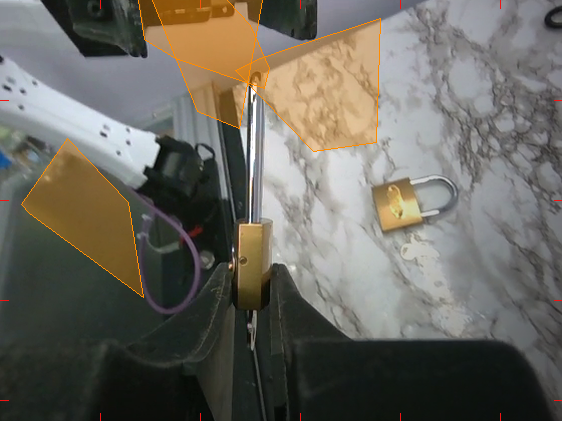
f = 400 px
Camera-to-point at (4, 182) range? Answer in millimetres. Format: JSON {"result_mm": 877}
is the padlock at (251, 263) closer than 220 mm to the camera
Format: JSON {"result": true}
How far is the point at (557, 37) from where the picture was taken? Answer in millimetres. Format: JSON {"result_mm": 550}
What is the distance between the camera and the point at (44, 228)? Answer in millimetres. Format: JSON {"result_mm": 753}
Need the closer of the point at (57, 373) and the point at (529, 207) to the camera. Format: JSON {"result": "point at (57, 373)"}
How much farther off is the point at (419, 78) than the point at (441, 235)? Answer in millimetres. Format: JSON {"result_mm": 122}
